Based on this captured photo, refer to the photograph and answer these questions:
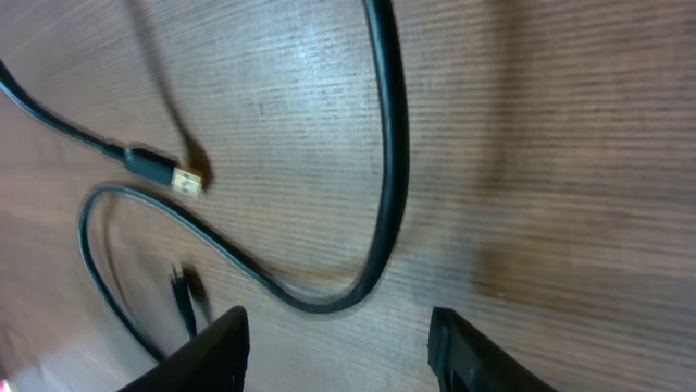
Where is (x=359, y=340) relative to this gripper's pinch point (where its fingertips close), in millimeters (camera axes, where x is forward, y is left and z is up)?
(42, -6, -22)

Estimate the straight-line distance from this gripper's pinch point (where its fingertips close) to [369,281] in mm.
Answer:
31

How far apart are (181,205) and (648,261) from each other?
18.0 cm

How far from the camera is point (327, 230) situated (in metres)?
0.13

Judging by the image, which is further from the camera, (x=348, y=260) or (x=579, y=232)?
(x=348, y=260)

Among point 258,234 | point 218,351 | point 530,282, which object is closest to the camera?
point 218,351

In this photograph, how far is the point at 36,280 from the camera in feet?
1.21

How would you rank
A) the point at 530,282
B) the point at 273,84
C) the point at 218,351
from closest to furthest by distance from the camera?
the point at 218,351 → the point at 530,282 → the point at 273,84

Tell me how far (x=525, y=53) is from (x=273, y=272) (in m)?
0.12

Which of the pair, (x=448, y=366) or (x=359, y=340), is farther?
(x=359, y=340)

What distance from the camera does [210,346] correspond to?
69 millimetres

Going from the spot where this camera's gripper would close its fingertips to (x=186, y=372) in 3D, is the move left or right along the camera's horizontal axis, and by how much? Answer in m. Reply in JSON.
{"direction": "left", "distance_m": 0.027}

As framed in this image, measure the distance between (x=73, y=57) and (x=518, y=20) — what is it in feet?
0.74

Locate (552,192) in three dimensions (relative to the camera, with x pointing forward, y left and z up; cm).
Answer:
(8.6, -5.1, 0.1)

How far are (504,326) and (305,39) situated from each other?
0.348ft

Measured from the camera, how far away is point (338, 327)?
0.461ft

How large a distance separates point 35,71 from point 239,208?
0.623 feet

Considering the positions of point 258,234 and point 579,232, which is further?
point 258,234

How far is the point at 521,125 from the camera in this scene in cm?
8.6

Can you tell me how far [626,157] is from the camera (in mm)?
76

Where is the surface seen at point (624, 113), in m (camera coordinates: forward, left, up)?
(0.075, -0.060, 0.017)

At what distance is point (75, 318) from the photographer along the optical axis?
0.33m

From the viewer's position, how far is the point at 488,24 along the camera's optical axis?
83 millimetres

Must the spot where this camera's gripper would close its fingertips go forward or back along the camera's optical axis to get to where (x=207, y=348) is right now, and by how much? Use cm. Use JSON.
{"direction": "back", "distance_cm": 2.7}

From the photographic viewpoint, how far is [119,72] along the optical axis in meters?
0.17

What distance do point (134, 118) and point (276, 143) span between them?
0.10 m

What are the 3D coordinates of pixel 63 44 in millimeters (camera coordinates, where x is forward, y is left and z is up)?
(195, 157, 84)
